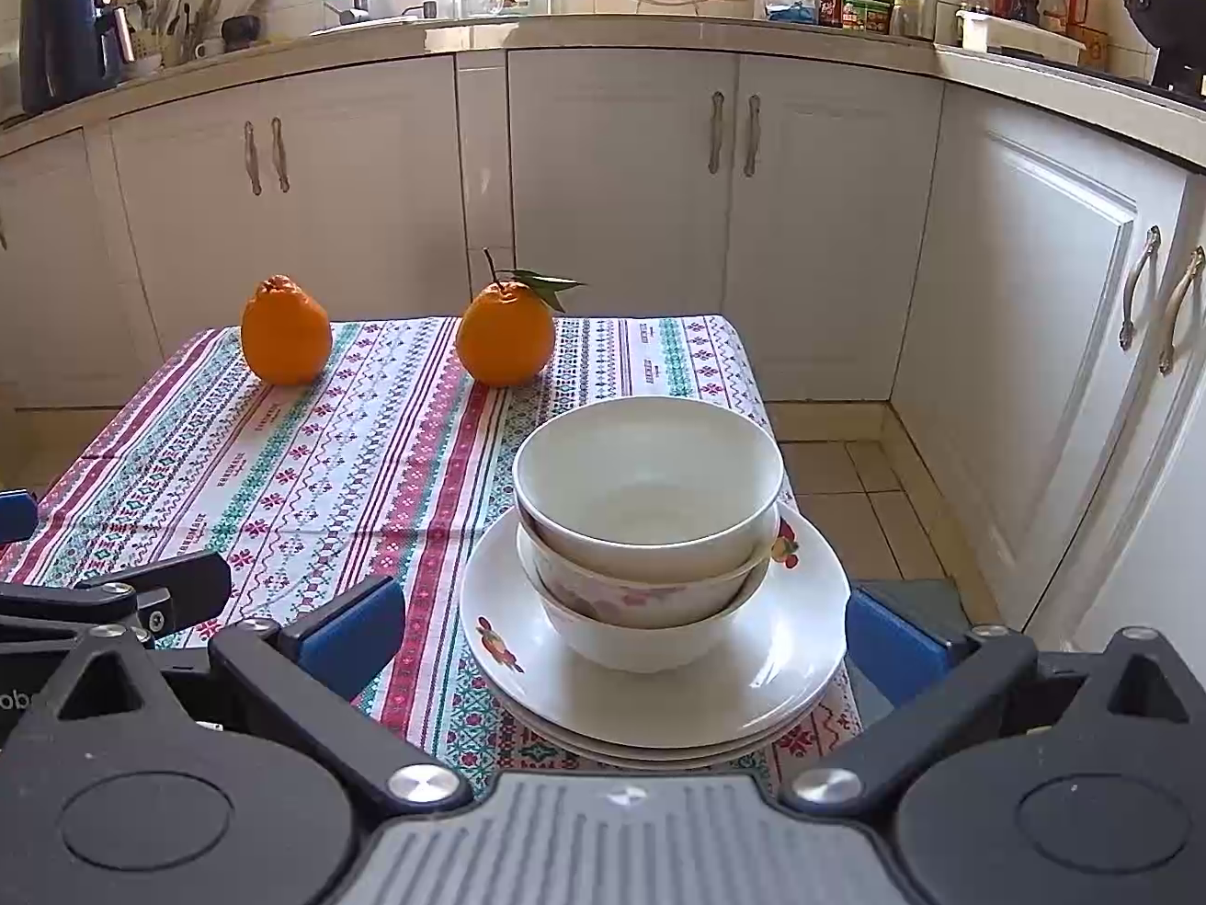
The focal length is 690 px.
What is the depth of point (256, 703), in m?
0.069
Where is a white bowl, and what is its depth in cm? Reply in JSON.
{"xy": [648, 487], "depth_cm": 30.6}
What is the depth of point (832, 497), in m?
1.280
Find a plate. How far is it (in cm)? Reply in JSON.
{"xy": [780, 654], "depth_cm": 30.0}
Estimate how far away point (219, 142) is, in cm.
102.2
